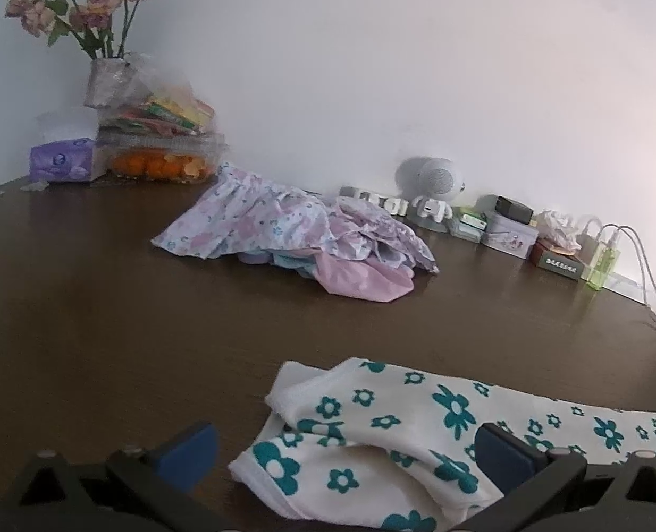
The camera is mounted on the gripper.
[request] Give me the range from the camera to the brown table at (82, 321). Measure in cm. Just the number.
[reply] 25.6
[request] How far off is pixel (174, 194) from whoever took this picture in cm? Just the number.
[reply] 60.1
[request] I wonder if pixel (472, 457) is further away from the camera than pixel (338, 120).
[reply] No
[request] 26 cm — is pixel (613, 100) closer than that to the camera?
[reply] No
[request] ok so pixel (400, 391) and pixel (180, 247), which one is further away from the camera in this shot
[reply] pixel (180, 247)
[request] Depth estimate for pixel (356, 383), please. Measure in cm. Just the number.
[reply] 21.9
